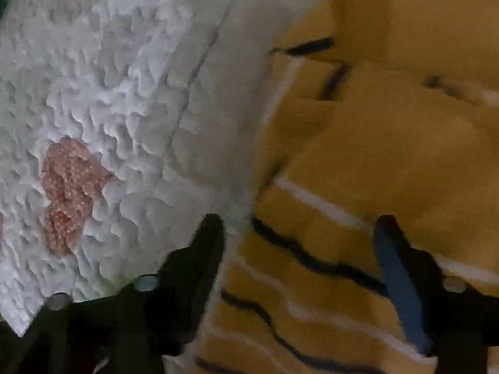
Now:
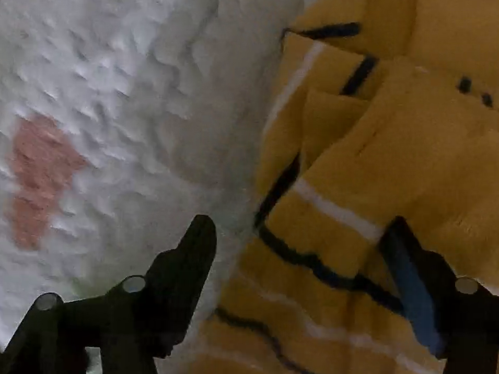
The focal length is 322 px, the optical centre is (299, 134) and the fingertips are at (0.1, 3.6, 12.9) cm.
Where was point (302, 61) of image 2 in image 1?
[284, 75]
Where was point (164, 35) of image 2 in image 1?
[174, 63]
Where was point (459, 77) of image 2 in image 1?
[430, 75]
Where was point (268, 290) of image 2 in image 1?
[270, 282]
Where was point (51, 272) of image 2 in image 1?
[82, 274]
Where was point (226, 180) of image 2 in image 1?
[233, 184]
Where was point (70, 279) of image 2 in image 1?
[98, 279]
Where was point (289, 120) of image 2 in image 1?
[278, 127]
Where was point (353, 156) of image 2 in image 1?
[335, 155]
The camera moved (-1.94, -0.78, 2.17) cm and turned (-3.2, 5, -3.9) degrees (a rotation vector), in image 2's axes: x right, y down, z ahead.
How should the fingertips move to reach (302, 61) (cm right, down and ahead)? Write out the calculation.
In image 1: (284, 75)
Lens distortion: small
Corrected for the turn = (284, 75) rotated by (3.2, -5, 3.9) degrees = (260, 54)
Shift in x = 260 − 302 = -42 px
Pixels from centre = 260 − 299 = -39 px
Depth = (focal length × move right − pixels from centre × move ahead) ÷ shift = (322 × (-1.94) − (-39) × 2.17) ÷ (-42) = (-624.68 − (-84.63)) ÷ (-42) = -540.05 ÷ (-42) = 12.9 cm
Right of the camera = (x − centre x) × depth ÷ focal length = (302 − 299) × 12.9 ÷ 322 = 0.1 cm
Down from the camera = (y − centre y) × depth ÷ focal length = (61 − 134) × 12.9 ÷ 322 = -2.9 cm
Offset = (right, down, depth) − fingertips = (0.1, -2.9, 12.9) − (0.1, 3.6, 12.9) = (0.0, -6.5, 0.0) cm
If I closed now, would that point be between the fingertips? no
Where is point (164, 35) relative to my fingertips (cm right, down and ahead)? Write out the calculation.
In image 1: (174, 63)
Lens distortion: too large to triangulate
Depth by eye ≈ 17.6 cm
Right of the camera ≈ -8.1 cm
Down from the camera ≈ -6.0 cm
Offset = (right, down, depth) − fingertips = (-8.1, -6.0, 17.6) − (0.1, 3.6, 12.9) = (-8.2, -9.6, 4.7) cm
If I closed now, would that point be between the fingertips? no
